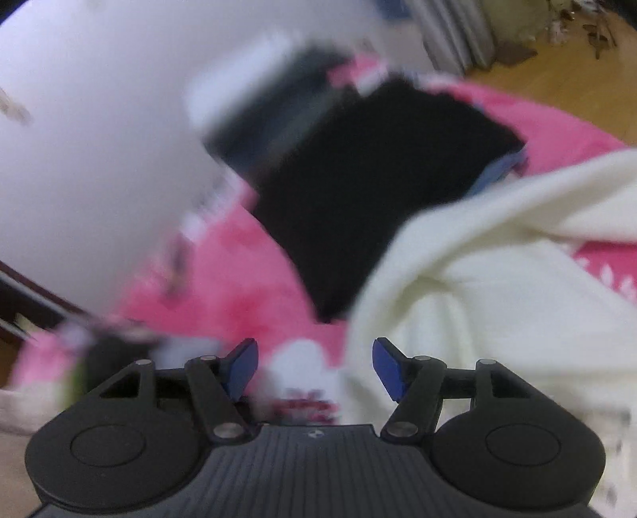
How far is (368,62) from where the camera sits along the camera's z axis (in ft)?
1.71

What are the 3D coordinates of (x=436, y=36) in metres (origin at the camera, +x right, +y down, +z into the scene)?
(0.516, -1.049, 0.908)

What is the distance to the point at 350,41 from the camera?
1025 mm

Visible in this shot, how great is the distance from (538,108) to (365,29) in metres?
1.20

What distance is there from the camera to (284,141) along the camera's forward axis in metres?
0.39

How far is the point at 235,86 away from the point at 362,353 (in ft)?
1.28

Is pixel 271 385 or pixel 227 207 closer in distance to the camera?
pixel 271 385

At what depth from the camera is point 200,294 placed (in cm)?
48.0

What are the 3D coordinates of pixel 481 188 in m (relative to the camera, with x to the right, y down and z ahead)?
(0.141, -0.076, 0.221)

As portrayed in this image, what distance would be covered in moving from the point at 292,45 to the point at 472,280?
384 mm

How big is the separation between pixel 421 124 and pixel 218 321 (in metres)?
0.37

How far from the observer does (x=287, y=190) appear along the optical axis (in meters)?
0.34

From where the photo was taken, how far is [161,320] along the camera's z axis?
1.747 ft

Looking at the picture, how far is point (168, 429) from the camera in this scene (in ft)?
0.17

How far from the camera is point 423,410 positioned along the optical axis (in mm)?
64

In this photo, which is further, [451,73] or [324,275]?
[451,73]

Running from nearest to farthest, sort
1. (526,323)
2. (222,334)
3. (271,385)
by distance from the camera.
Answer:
(526,323) < (271,385) < (222,334)

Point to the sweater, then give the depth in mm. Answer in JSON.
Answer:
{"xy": [498, 303], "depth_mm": 191}
